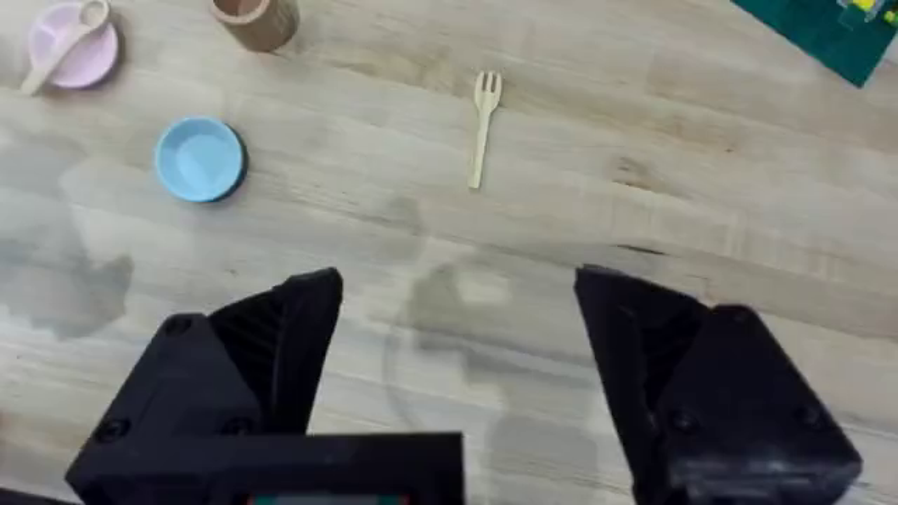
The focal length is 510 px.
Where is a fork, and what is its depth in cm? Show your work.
Position in the image: (483, 124)
Edge pixels: (483, 172), (488, 71)
Apparent size = √((488 − 483)² + (172 − 71)²) = 101 px
Real size ≈ 9.7 cm
Depth = focal length × real size / apparent size = 510 × 9.7 / 101 = 49.0 cm
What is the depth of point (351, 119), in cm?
48.8
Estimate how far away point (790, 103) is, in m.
0.50
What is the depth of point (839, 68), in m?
0.51
